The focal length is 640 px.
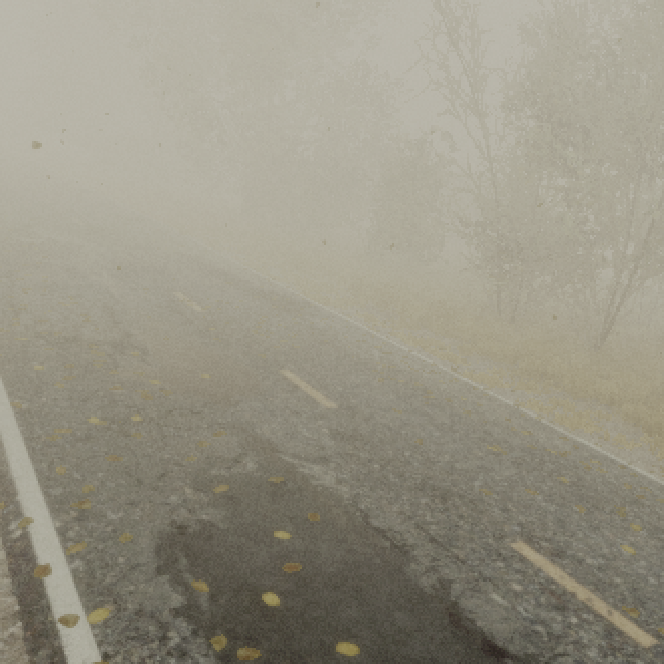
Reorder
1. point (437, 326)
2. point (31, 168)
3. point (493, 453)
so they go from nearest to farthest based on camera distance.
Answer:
point (493, 453) → point (437, 326) → point (31, 168)

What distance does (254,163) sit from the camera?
101 feet

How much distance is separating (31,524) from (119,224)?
1882cm

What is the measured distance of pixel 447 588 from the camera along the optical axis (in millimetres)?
5050

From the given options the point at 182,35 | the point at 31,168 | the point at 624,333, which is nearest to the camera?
the point at 624,333

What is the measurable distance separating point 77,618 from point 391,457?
3.78 meters

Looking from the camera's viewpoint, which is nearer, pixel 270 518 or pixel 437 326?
pixel 270 518

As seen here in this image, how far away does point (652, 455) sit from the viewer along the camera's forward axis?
9686 millimetres

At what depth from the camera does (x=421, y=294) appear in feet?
65.0

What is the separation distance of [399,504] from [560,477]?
2.48 metres

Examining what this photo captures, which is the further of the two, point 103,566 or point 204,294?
point 204,294

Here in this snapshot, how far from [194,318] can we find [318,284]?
832 centimetres

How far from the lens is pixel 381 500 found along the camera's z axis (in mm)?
6366

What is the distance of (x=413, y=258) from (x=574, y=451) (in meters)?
18.5

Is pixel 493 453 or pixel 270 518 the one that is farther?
pixel 493 453

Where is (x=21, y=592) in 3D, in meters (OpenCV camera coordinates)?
(-2.10, 1.81, 4.80)

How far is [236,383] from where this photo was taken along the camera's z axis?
359 inches

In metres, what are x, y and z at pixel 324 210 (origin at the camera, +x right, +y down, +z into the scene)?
(-0.12, -5.78, 31.41)

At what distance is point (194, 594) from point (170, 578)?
265 millimetres

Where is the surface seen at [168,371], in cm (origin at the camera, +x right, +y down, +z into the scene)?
(-215, 55, 923)

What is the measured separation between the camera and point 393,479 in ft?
22.4

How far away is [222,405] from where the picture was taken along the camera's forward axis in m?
8.26

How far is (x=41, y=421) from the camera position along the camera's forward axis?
23.9ft
